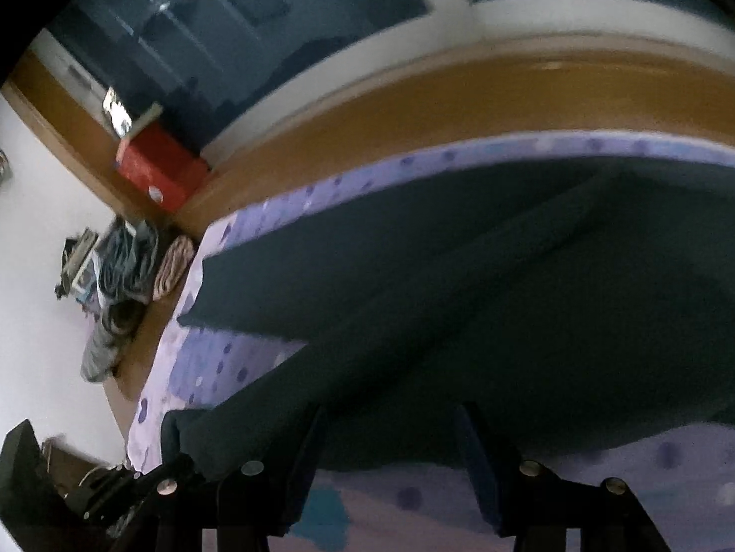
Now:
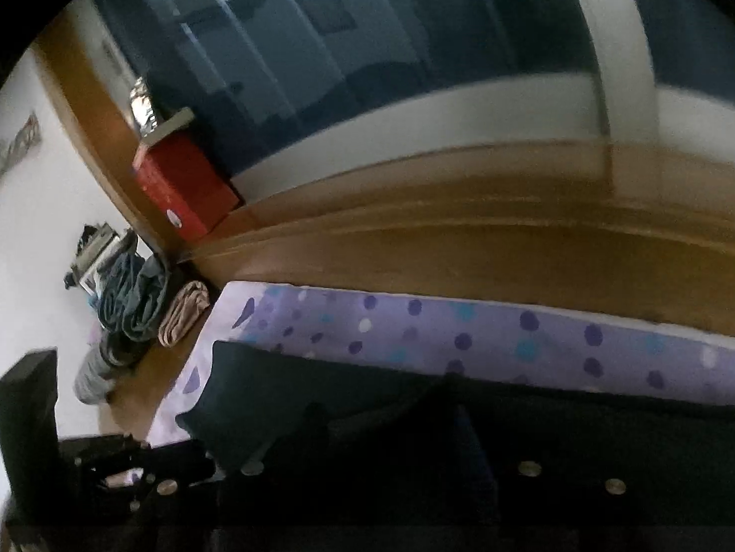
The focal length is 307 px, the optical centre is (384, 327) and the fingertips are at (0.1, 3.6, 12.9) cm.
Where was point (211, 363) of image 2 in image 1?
[202, 278]
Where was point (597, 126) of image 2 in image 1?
[446, 41]
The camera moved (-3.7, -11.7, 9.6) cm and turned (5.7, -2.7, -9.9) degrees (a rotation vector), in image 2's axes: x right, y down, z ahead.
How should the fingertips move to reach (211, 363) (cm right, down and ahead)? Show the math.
Match in image 1: (202, 278)
Lens distortion: too large to triangulate
Depth ≈ 30.5 cm
Right of the camera ≈ -19.4 cm
Down from the camera ≈ 4.0 cm
Offset = (right, down, depth) - fingertips = (-19.4, 4.0, 30.5) - (0.1, 3.6, 12.9) = (-19.5, 0.4, 17.6) cm
Between the fingers? no
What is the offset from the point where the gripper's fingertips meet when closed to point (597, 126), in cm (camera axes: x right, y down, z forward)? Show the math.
Match in image 1: (446, 41)
Lens distortion: too large to triangulate
Depth ≈ 14.6 cm
Right of the camera ≈ 15.7 cm
Down from the camera ≈ -14.7 cm
Offset = (right, down, depth) - fingertips = (15.7, -14.7, 14.6) - (0.1, 3.6, 12.9) = (15.6, -18.3, 1.7) cm
Between the fingers? no
